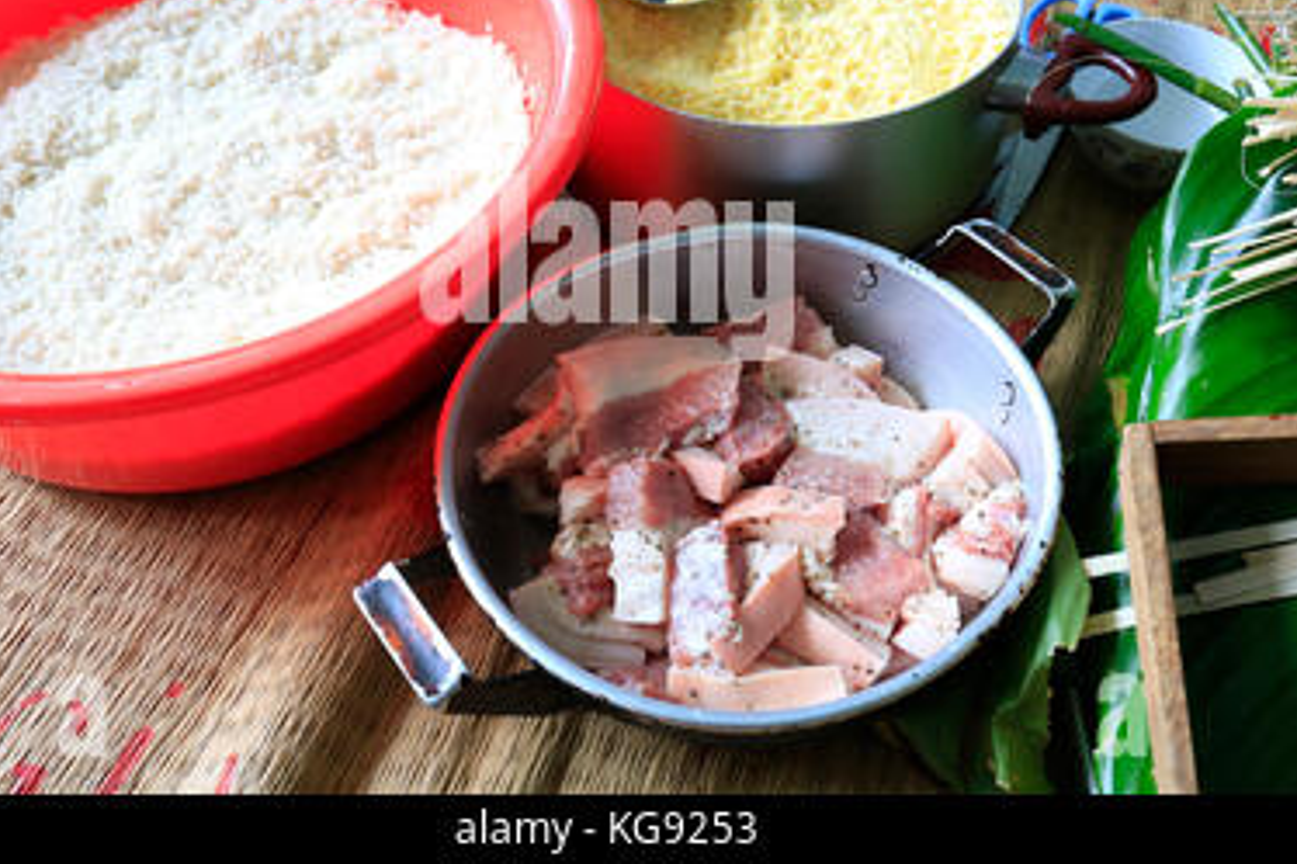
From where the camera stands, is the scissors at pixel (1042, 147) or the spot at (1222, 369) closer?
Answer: spot at (1222, 369)
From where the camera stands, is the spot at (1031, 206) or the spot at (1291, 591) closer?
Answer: spot at (1291, 591)
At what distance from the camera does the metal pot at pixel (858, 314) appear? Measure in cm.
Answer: 83.4
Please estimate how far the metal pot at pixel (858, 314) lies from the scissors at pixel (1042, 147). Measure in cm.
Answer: 17.6
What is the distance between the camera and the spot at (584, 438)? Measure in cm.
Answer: 79.0
